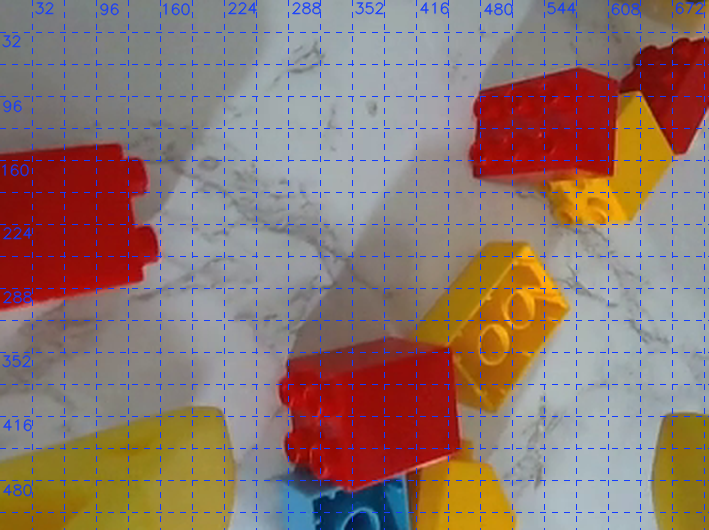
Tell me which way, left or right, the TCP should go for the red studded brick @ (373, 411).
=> left
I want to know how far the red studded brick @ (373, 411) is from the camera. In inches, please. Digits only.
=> 8
